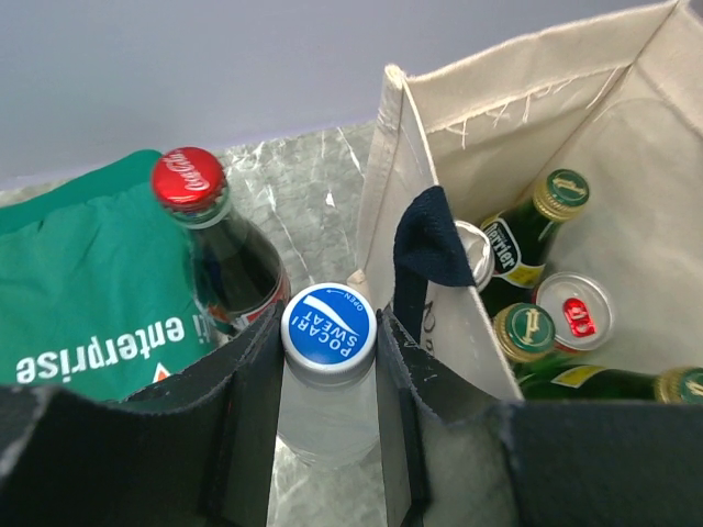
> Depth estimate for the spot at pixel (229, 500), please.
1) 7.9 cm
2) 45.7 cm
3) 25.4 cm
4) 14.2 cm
1) 7.9 cm
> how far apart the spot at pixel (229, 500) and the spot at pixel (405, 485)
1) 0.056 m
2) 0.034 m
2) 0.034 m
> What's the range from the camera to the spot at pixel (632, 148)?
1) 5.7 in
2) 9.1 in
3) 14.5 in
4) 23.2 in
2) 9.1 in
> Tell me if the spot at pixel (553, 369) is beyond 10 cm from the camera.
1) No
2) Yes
2) Yes
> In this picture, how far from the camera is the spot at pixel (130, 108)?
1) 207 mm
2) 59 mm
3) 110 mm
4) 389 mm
4) 389 mm
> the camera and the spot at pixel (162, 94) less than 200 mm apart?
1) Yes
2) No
2) No
